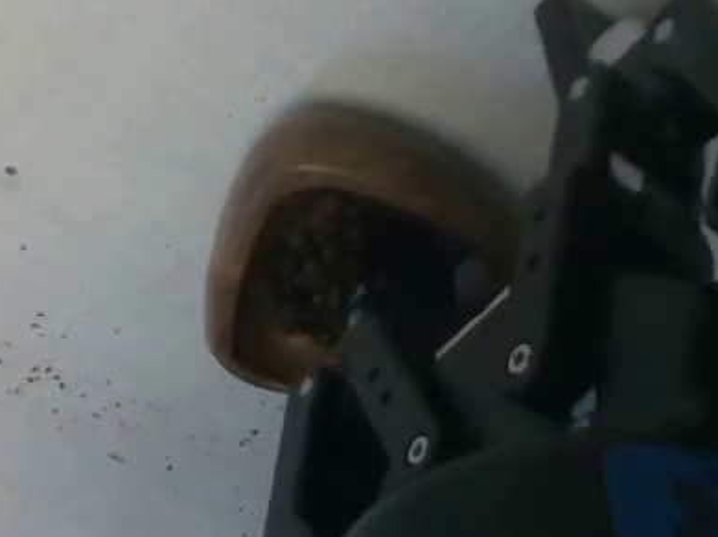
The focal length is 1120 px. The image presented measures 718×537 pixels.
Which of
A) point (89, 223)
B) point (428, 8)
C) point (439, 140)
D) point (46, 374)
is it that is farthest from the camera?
point (46, 374)

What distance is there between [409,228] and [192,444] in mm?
115

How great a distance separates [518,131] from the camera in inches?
10.28

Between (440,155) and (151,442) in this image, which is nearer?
(440,155)

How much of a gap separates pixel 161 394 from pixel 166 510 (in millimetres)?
65

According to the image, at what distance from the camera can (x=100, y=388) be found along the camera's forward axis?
0.34 metres

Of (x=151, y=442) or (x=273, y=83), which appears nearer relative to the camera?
(x=273, y=83)

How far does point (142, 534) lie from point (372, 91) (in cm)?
21.6

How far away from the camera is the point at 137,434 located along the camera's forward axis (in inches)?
14.17

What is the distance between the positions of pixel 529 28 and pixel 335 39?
42 millimetres

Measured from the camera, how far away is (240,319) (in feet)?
0.97

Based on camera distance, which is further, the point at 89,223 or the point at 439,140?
the point at 89,223

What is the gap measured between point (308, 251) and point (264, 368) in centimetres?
4.4

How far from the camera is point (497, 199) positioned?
0.873 ft

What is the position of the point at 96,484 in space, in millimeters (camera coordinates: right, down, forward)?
(-90, 74, 383)

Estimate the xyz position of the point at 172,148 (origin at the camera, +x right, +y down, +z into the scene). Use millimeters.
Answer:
(-46, -30, 274)

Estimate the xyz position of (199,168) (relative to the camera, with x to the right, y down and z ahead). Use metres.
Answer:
(-0.040, -0.025, 0.278)

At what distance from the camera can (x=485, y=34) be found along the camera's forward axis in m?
0.24

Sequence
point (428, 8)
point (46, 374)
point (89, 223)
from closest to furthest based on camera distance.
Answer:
point (428, 8)
point (89, 223)
point (46, 374)

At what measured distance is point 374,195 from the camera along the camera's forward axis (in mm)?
252

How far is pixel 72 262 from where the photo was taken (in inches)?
12.04

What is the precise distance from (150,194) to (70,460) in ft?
0.42

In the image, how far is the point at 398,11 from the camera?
24.1cm
